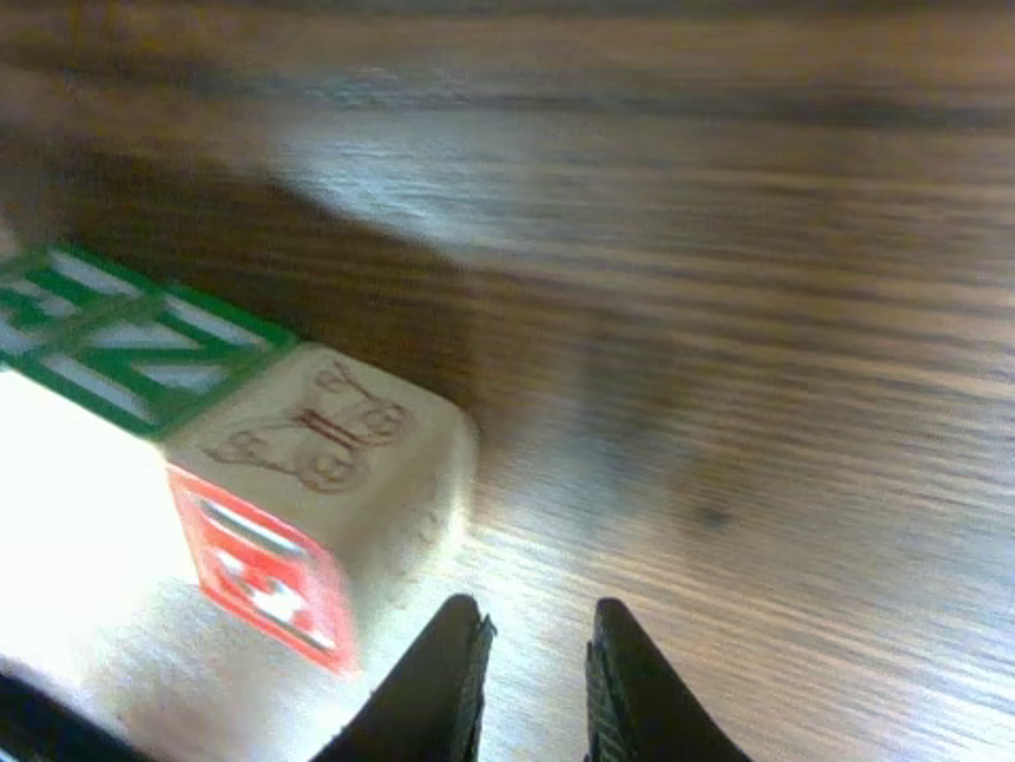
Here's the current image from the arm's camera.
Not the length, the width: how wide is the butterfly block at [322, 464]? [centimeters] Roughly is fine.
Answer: Approximately 4 centimeters
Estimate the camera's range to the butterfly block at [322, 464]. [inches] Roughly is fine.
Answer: Approximately 4 inches
